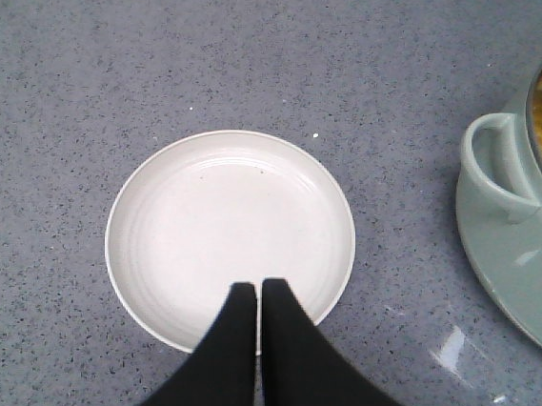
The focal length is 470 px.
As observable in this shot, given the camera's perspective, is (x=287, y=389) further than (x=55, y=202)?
No

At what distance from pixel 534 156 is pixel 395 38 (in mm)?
285

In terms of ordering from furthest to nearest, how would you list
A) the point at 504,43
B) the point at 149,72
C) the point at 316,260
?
the point at 504,43 → the point at 149,72 → the point at 316,260

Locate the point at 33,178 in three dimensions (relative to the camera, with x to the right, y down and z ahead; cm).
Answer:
(-21.0, -2.2, 41.7)

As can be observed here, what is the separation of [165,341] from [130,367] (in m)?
0.04

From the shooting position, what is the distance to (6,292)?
1.200ft

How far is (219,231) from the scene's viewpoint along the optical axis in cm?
39.2

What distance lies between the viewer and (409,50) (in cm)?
52.2

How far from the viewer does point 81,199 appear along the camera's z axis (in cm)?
40.9

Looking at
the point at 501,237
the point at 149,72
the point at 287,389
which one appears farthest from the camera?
the point at 149,72

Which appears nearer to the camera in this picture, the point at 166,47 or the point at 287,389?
the point at 287,389

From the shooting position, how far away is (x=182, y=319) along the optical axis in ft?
1.15

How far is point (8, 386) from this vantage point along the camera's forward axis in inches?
13.12

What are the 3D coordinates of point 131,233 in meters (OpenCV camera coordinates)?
(-0.111, 0.024, 0.379)

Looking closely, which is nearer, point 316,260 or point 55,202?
point 316,260

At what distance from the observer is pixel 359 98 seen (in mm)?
483

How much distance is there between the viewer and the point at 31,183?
415 millimetres

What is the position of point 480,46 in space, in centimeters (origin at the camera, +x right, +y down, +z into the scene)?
(22.9, -17.2, 52.8)

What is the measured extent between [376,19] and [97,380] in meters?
0.46

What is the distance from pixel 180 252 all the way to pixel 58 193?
12.5cm

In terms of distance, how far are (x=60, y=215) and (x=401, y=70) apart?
366 millimetres

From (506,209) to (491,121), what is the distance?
0.199 feet

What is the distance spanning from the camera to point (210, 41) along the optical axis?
1.682 feet
